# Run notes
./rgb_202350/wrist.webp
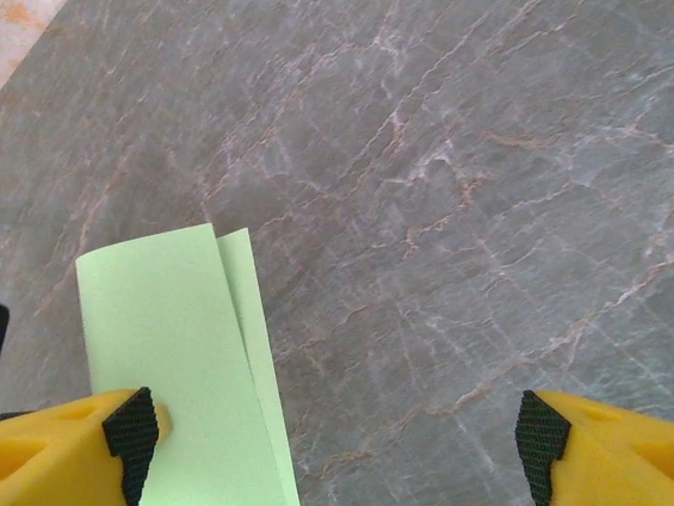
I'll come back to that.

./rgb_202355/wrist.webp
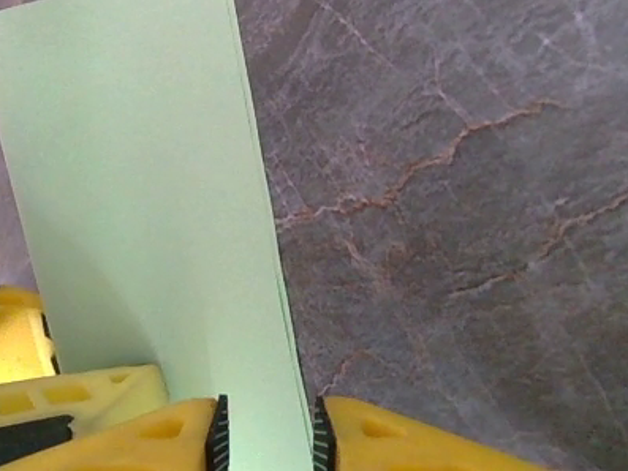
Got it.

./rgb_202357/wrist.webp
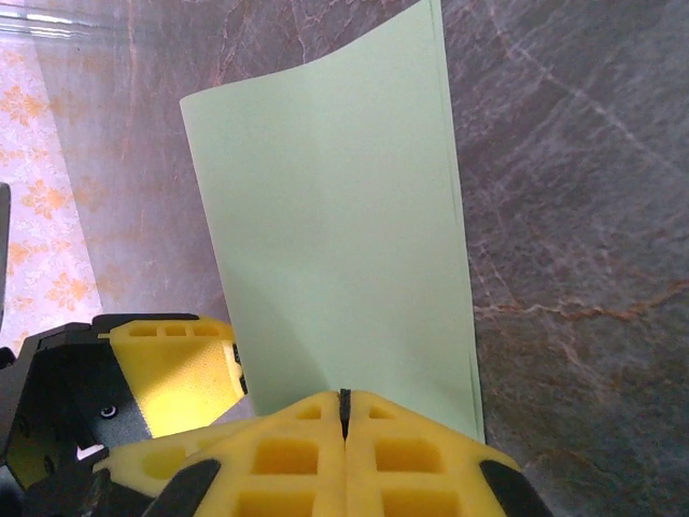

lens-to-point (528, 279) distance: 76 mm
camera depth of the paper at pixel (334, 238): 117 mm
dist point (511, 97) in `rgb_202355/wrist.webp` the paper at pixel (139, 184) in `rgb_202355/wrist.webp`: 98 mm
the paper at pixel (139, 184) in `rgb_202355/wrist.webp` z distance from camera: 152 mm
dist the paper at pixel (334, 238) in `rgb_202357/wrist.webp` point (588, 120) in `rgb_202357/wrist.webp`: 69 mm
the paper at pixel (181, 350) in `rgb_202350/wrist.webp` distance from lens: 236 mm
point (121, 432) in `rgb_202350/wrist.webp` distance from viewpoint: 83 mm
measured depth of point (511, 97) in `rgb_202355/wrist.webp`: 85 mm
